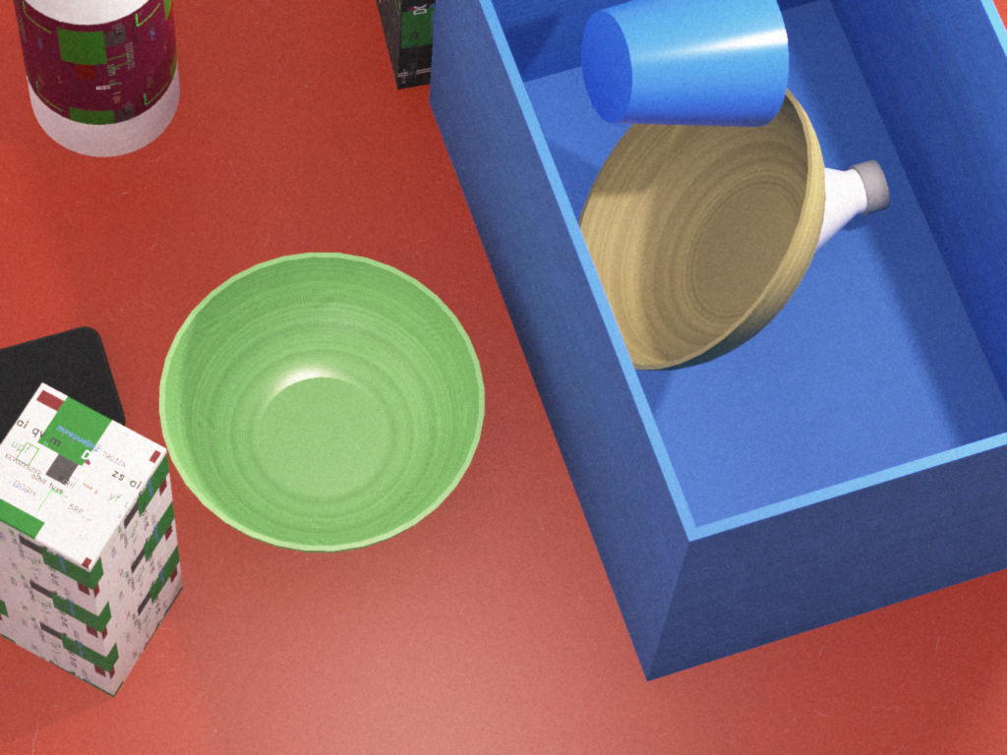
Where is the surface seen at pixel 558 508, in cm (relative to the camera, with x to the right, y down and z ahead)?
(3.1, 7.4, 179.2)

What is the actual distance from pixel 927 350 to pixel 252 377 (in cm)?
39.0

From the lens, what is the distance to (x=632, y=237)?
5.867 ft

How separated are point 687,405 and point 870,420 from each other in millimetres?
105

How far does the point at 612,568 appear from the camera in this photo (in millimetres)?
1757

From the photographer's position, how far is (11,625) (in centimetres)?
171.4

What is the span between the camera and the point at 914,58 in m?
1.813

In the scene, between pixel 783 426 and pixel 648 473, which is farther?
pixel 783 426

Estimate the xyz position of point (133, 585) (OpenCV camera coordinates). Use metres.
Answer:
(-0.192, 0.108, 1.648)

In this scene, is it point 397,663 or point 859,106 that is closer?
point 397,663

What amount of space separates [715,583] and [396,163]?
0.378 m

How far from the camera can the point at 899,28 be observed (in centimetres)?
182.2

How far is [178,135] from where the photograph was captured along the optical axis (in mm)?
1873

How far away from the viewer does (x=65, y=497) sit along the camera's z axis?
5.117 feet

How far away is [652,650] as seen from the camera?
1714 millimetres

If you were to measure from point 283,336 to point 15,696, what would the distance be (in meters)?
0.254

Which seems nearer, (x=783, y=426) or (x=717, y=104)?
(x=717, y=104)
